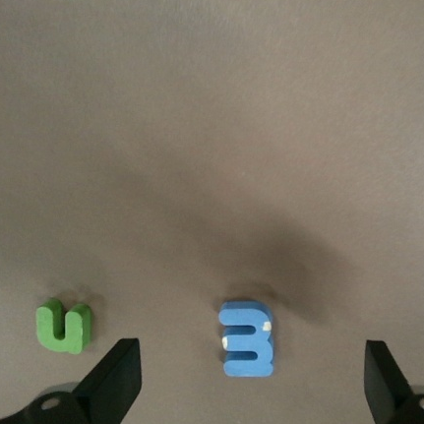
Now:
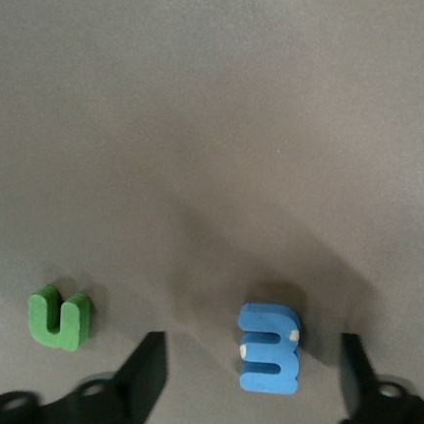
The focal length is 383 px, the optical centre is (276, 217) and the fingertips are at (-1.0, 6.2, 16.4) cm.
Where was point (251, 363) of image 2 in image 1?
[232, 352]
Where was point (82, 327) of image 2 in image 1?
[84, 332]
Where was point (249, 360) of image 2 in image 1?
[230, 350]
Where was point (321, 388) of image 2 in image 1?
[293, 369]
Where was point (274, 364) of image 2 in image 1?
[252, 351]
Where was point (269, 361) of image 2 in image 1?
[247, 349]
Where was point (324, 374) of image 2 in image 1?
[295, 357]
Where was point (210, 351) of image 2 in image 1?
[196, 345]
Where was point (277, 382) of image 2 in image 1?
[255, 366]
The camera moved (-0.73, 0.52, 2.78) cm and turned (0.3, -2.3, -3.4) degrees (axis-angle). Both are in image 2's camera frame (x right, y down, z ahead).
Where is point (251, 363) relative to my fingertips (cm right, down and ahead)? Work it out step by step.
Same point in image 1: (232, 352)
Lens distortion: small
Without the rotation = (232, 352) rotated by (-0.3, 2.3, 3.4) degrees = (239, 351)
Shift in x = 239 − 251 = -12 px
Pixels from centre = 239 − 276 = -37 px
Depth = (focal length × move right − pixels from centre × move ahead) / shift = (383 × (-0.73) − (-37) × 2.78) / (-12) = (-279.59 − (-102.86)) / (-12) = -176.73 / (-12) = 14.7 cm
Right of the camera = (x − centre x) × depth / focal length = (251 − 276) × 14.7 / 383 = -1.0 cm
Down from the camera = (y − centre y) × depth / focal length = (363 − 217) × 14.7 / 383 = 5.6 cm
Offset = (right, down, depth) − fingertips = (-1.0, 5.6, 14.7) − (-1.0, 6.2, 16.4) = (0.0, -0.6, -1.7) cm
Between the fingers? yes
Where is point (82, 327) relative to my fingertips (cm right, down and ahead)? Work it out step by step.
Same point in image 1: (84, 332)
Lens distortion: small
Without the rotation = (84, 332) rotated by (-0.3, 2.3, 3.4) degrees = (96, 321)
Shift in x = 96 − 82 = 14 px
Pixels from centre = 96 − 276 = -180 px
Depth = (focal length × move right − pixels from centre × move ahead) / shift = (383 × (-0.73) − (-180) × 2.78) / 14 = (-279.59 − (-500.4)) / 14 = 220.81 / 14 = 15.8 cm
Right of the camera = (x − centre x) × depth / focal length = (82 − 276) × 15.8 / 383 = -8.0 cm
Down from the camera = (y − centre y) × depth / focal length = (327 − 217) × 15.8 / 383 = 4.5 cm
Offset = (right, down, depth) − fingertips = (-8.0, 4.5, 15.8) − (-1.0, 6.2, 16.4) = (-7.0, -1.7, -0.6) cm
Between the fingers? no
